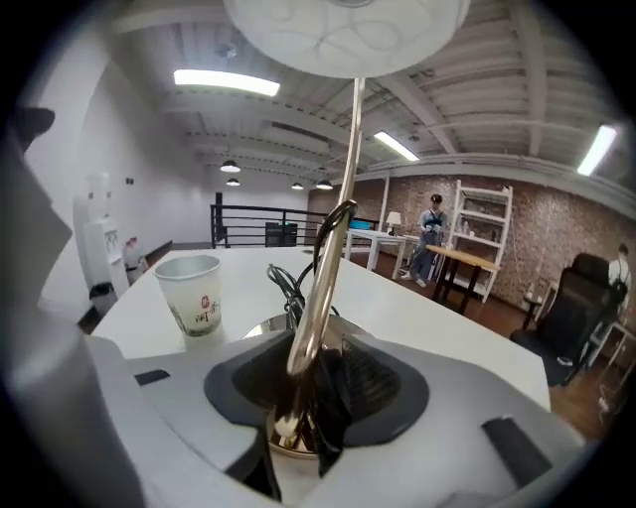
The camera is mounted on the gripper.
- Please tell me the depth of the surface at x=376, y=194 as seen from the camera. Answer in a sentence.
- I'd say 451 centimetres.
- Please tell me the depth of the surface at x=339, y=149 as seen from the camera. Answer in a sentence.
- I'd say 356 centimetres.
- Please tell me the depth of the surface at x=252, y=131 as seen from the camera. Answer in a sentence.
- I'd say 290 centimetres.
